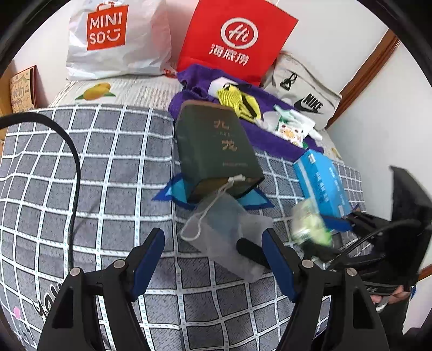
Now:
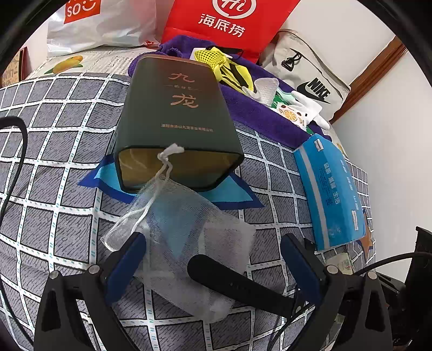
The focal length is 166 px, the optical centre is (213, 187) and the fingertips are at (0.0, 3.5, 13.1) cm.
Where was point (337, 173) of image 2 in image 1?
[326, 179]
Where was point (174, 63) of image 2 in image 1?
[211, 110]
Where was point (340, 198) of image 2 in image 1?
[329, 197]
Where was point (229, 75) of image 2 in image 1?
[244, 109]
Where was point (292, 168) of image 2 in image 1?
[293, 177]
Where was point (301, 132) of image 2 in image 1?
[298, 149]
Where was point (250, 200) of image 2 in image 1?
[265, 203]
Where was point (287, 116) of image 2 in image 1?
[287, 135]
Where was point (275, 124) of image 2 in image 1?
[279, 146]
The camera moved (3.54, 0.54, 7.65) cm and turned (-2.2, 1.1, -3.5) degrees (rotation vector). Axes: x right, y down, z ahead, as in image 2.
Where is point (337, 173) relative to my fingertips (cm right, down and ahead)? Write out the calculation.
Same point in image 1: (326, 179)
Lens distortion: large, but it has little effect on this depth
Corrected for the turn = (326, 179) rotated by (2.2, -1.1, 3.5) degrees = (322, 179)
Shift in x = 322 - 337 = -15 px
Pixels from centre = 322 - 213 = 109 px
Depth = (focal length * move right - pixels from centre * move ahead) / shift = (166 * 3.54 - 109 * 7.65) / (-15) = (587.64 - 833.85) / (-15) = -246.21 / (-15) = 16.4 cm
Right of the camera ≈ 15.5 cm
Down from the camera ≈ -1.7 cm
From the fingertips = (right, down, depth) - fingertips = (15.5, -1.7, 16.4) - (0.0, 3.5, 13.1) = (15.5, -5.2, 3.3) cm
Would the fingertips close on that exact spot? no
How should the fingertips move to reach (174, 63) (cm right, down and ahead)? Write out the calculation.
Same point in image 1: (211, 110)
Lens distortion: too large to triangulate
Depth ≈ 11.5 cm
Right of the camera ≈ -3.5 cm
Down from the camera ≈ -11.1 cm
From the fingertips = (right, down, depth) - fingertips = (-3.5, -11.1, 11.5) - (0.0, 3.5, 13.1) = (-3.5, -14.6, -1.6) cm
Would the fingertips close on that exact spot? no
